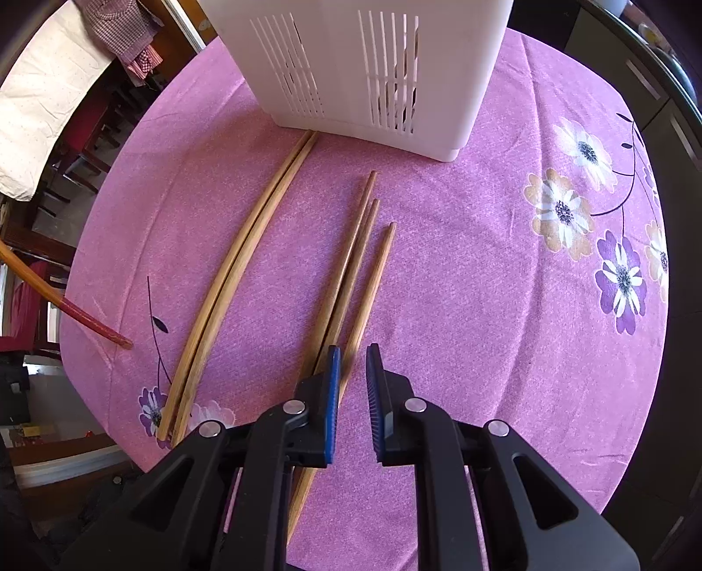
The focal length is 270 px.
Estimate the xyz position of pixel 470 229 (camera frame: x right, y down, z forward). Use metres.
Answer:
(0.068, -0.034, 0.137)

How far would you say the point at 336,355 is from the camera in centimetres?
11.3

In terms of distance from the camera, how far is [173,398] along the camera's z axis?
0.459ft

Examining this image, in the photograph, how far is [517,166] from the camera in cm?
13.9

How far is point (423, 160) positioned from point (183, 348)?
0.633ft

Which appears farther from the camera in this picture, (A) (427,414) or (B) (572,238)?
(B) (572,238)

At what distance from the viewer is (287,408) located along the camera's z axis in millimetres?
77

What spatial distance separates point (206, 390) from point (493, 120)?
26.8 cm

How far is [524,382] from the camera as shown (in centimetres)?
11.9

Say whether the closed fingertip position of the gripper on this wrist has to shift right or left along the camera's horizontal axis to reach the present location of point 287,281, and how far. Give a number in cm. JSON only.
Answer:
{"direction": "left", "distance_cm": 3.5}

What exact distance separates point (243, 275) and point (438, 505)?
146 millimetres

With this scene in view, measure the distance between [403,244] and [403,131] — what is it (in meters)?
0.065

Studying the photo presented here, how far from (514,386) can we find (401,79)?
16.3 centimetres

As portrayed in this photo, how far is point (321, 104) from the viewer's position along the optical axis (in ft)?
0.423

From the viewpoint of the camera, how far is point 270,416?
0.073 m

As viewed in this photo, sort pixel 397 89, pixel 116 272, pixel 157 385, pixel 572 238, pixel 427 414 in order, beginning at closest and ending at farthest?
pixel 427 414, pixel 397 89, pixel 572 238, pixel 157 385, pixel 116 272

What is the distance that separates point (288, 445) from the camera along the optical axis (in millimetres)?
66

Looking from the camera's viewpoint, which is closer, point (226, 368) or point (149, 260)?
point (226, 368)

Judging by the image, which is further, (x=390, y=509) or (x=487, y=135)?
(x=487, y=135)

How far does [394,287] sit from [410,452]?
87 mm

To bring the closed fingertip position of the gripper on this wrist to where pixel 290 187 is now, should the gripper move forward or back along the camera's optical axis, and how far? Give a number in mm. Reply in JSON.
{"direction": "forward", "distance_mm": 27}

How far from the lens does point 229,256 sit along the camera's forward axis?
0.150 meters

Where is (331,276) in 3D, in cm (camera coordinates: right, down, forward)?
(-0.9, -0.7, 14.3)

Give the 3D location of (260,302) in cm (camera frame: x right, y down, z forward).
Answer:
(-5.0, 0.7, 14.6)

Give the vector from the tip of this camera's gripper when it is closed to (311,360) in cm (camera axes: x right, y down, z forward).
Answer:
(-2.0, 0.0, 0.5)

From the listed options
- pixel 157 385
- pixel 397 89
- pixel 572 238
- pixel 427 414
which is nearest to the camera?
pixel 427 414

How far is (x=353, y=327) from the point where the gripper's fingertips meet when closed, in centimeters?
1.8
